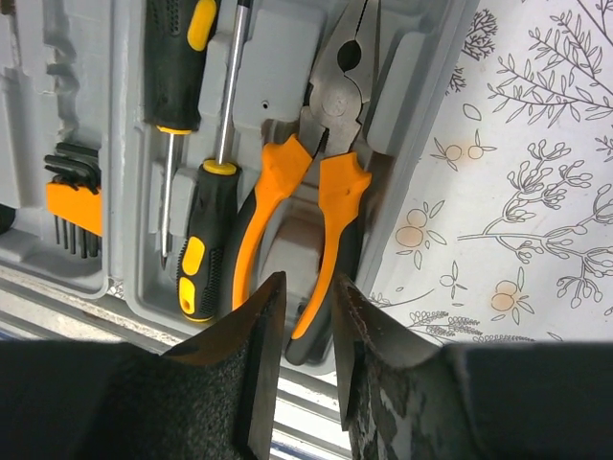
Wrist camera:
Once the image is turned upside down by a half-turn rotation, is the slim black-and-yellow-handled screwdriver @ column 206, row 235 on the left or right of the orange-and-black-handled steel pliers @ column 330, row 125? right
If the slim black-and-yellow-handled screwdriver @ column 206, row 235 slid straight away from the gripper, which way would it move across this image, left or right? left
